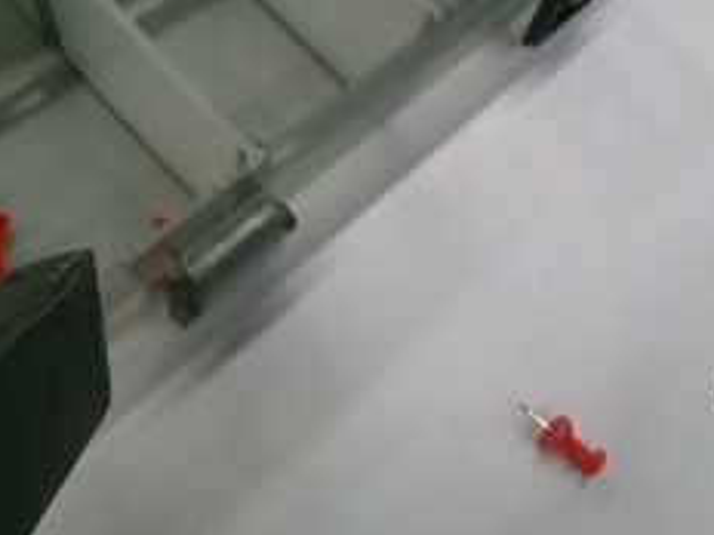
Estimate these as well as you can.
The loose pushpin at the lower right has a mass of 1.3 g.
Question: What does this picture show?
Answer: It shows a close view of a clear divided container and a loose pushpin on a plain surface, with dark gripper parts at the edges.

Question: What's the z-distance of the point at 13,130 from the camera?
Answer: 5.8 inches

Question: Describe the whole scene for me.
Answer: A clear plastic container with internal dividers sits at the upper left on a plain pale surface, with bits of red visible inside it. A small pin with a metal point lies on the surface at the lower right. Dark gripper parts show at the left edge and near the top.

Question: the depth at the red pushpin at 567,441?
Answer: 5.9 inches

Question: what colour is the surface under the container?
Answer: It's white, looking a bit grey in this light.

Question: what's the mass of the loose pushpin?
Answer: Its mass is 1.3 g.

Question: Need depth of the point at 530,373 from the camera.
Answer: 6.2 inches

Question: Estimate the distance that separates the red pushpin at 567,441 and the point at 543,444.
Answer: 0.2 inches

